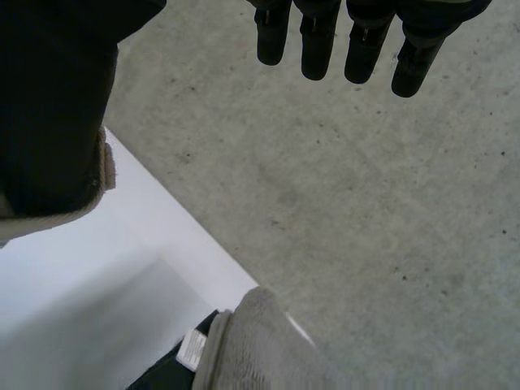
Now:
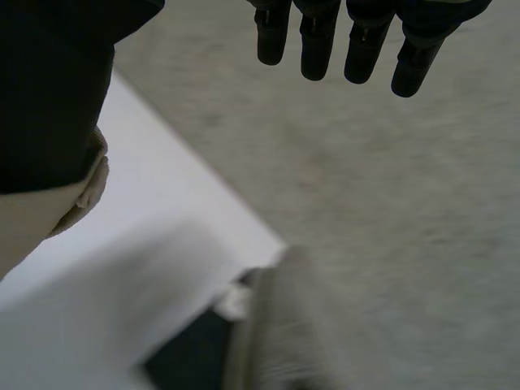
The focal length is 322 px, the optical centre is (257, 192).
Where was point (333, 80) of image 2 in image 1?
[303, 124]
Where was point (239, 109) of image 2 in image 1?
[212, 148]
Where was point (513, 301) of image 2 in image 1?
[477, 338]
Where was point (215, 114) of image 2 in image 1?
[189, 152]
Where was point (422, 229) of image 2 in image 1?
[388, 267]
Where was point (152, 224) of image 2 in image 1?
[116, 266]
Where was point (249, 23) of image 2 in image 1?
[224, 69]
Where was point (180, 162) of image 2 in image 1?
[152, 199]
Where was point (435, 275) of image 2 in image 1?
[403, 312]
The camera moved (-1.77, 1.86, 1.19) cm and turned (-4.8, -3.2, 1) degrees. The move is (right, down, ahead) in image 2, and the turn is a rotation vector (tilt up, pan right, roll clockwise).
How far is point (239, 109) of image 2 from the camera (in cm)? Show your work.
Same point in image 1: (212, 148)
Lens distortion: small
With the camera's turn undone = (212, 148) rotated by (4.8, 3.2, -1) degrees = (229, 121)
Disparity in y = 121 - 109 = 12 px
Pixels from centre = 121 - 192 = -71 px
Depth = (focal length * move down - pixels from centre * move ahead) / disparity = (322 * 1.86 - (-71) * 1.19) / 12 = (598.92 - (-84.49)) / 12 = 683.41 / 12 = 57.0 cm
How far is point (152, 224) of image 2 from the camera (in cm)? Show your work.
Same point in image 1: (116, 266)
Lens distortion: small
With the camera's turn undone = (116, 266) rotated by (4.8, 3.2, -1) degrees = (140, 239)
Disparity in y = 239 - 224 = 15 px
Pixels from centre = 239 - 192 = 47 px
Depth = (focal length * move down - pixels from centre * move ahead) / disparity = (322 * 1.86 - 47 * 1.19) / 15 = (598.92 - 55.93) / 15 = 542.99 / 15 = 36.2 cm
